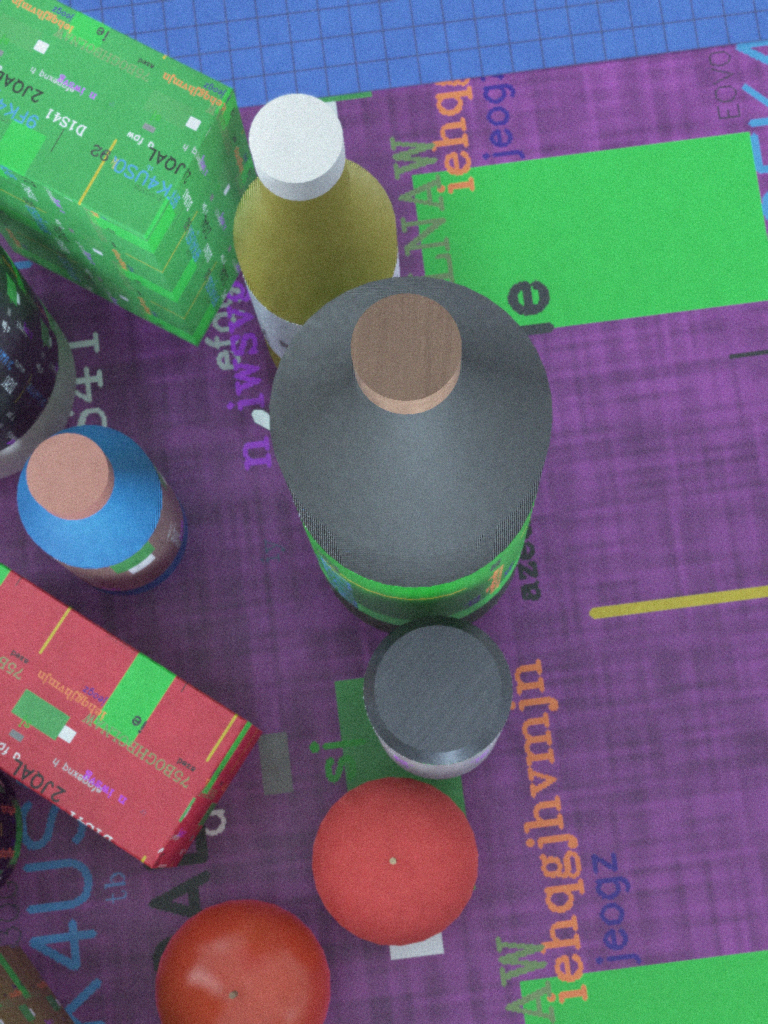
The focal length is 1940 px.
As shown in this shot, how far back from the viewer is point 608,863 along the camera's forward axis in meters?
0.803

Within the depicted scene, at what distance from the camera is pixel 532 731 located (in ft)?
2.668

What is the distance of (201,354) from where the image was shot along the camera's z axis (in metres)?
0.846

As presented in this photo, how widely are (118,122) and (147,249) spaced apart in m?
0.047

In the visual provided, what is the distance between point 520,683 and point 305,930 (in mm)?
139

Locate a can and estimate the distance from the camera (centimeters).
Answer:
(438, 695), 68.3 centimeters

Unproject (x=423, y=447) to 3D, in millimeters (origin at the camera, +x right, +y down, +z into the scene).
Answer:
(11, -18, 554)

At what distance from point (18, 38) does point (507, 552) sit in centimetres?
26.1

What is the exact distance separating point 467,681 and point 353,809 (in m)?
0.103

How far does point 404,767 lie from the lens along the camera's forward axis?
0.784 meters

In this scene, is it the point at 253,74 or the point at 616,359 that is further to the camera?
the point at 253,74

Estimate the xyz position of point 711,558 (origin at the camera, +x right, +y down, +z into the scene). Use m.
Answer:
(0.139, 0.020, 0.824)

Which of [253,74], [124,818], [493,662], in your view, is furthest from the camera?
[253,74]

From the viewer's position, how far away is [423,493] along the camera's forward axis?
57.0cm

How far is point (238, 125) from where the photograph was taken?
2.421 feet

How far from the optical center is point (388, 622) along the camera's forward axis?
2.564 feet

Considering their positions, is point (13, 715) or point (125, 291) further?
point (125, 291)

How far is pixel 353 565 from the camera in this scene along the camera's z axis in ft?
2.140
